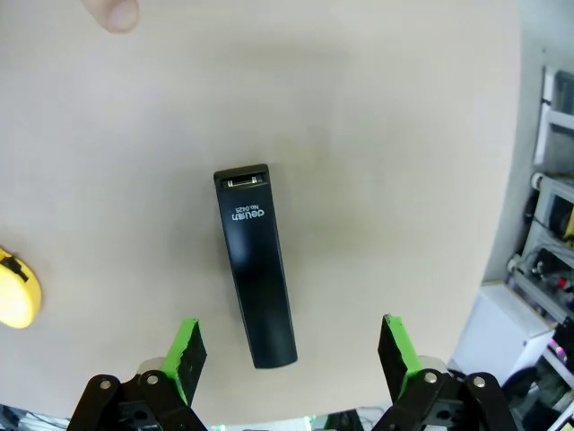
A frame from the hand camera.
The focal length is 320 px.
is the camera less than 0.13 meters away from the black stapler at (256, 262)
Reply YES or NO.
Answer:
NO
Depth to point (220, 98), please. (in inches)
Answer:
About 6.8 inches from the camera.
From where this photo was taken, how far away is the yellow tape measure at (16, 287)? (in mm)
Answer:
Close to 170 millimeters.
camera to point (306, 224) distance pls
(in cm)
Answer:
Somewhere near 21.3 centimeters.
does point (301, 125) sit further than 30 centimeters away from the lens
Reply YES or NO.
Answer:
NO
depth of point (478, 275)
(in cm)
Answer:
Estimated at 26.7 centimeters.
